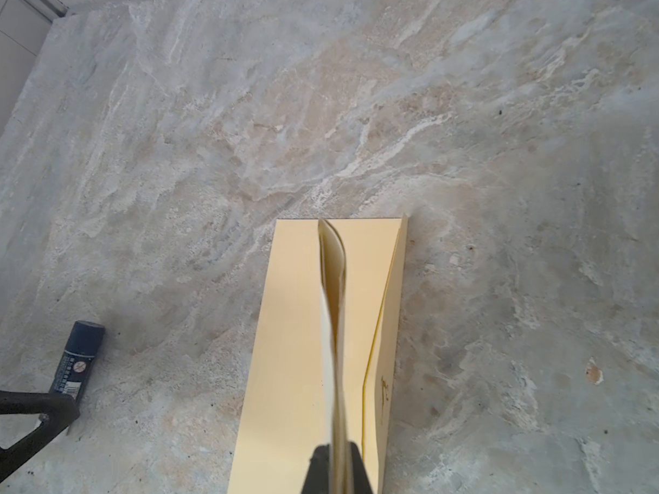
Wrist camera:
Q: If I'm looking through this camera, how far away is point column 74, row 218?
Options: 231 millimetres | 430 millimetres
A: 430 millimetres
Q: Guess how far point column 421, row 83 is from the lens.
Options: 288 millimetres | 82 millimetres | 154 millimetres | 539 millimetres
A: 288 millimetres
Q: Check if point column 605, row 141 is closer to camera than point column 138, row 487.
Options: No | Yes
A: Yes
